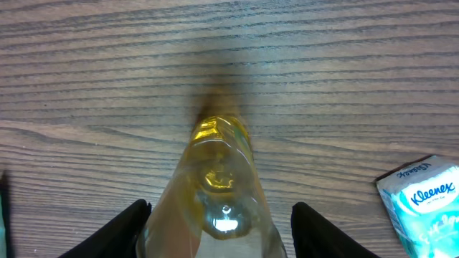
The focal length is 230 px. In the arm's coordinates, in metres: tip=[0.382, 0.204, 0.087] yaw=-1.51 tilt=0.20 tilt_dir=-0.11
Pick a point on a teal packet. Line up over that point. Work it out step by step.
Teal packet: pixel (418, 190)
Where the gripper would land: (223, 145)
Offset right in the image ≈ 0.141 m
Offset up in the image ≈ -0.026 m
Image right, in the arm's axes = (cos(yaw), sin(yaw)) = (cos(-1.51), sin(-1.51)) = (0.061, -0.998)
Image up, in the arm's axes = (-sin(yaw), cos(yaw)) = (0.998, 0.061)
Move = offset right × image right + offset up × image up = 0.141 × (0.061, -0.998) + (-0.026) × (0.998, 0.061) = (-0.017, -0.142) m
Goal = tip + move = (0.382, 0.204) + (-0.017, -0.142) = (0.365, 0.062) m
Length of the move = √((-0.017)² + (-0.142)²) = 0.143 m
Lined up already (within 0.02 m)? 0.143 ≥ 0.02, so no
